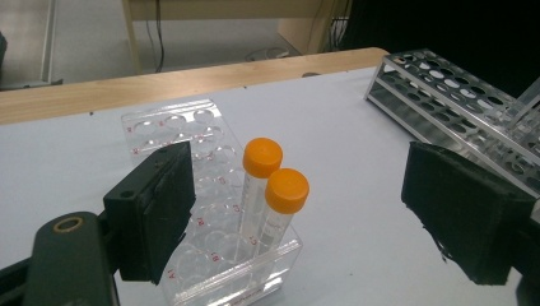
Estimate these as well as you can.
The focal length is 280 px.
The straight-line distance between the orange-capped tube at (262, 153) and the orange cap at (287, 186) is 0.024 m.
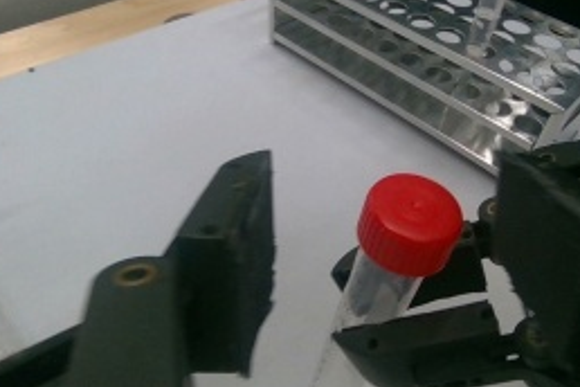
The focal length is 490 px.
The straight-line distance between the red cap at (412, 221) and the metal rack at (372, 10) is 0.255 m.
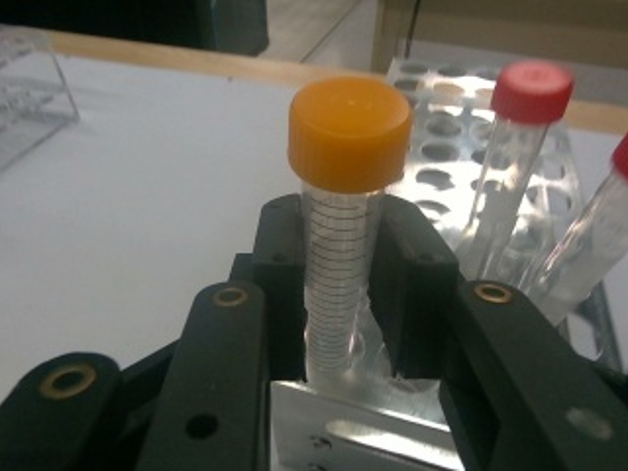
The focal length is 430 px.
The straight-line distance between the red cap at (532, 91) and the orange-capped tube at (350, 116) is 0.083 m.
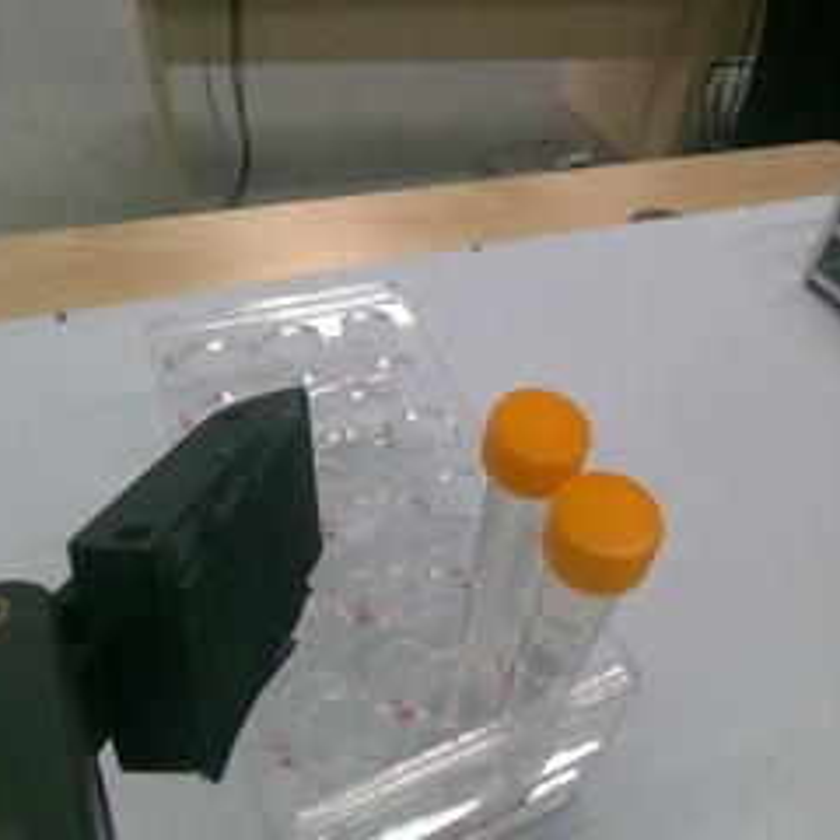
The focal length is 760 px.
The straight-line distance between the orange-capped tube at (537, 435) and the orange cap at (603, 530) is 0.025 m.
